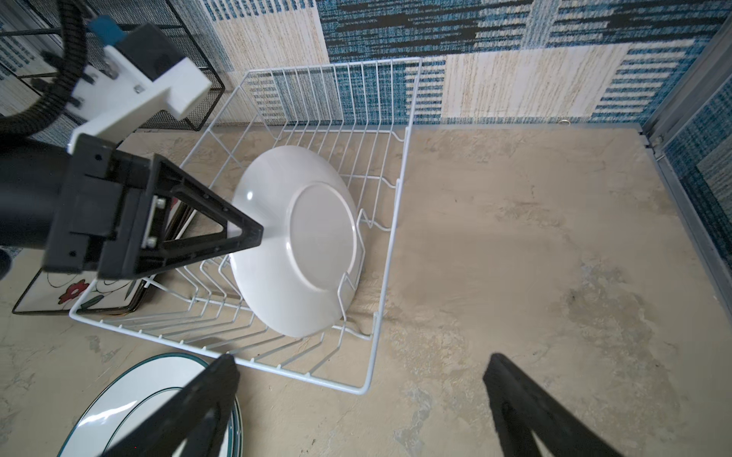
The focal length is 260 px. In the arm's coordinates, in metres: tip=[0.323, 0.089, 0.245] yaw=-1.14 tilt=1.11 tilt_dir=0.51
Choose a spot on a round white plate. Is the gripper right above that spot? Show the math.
Round white plate: at (291, 194)
Where the gripper would land: (396, 407)
Gap right in the picture: about -0.077 m
Gap up in the picture: about 0.155 m
Picture right, in the arm's axes = (cos(yaw), sin(yaw)) = (cos(-1.14), sin(-1.14)) = (0.418, -0.909)
Picture up, in the arm's axes = (-sin(yaw), cos(yaw)) = (0.909, 0.418)
Move = gap right * picture right + gap up * picture up = -0.077 * (0.418, -0.909) + 0.155 * (0.909, 0.418) = (0.109, 0.135) m
Target = tip + move = (0.323, 0.089) + (0.109, 0.135) = (0.432, 0.224) m
Distance to move = sqrt(0.109^2 + 0.135^2) = 0.174 m
Lined up (within 0.02 m)? 0.174 >= 0.02, so no
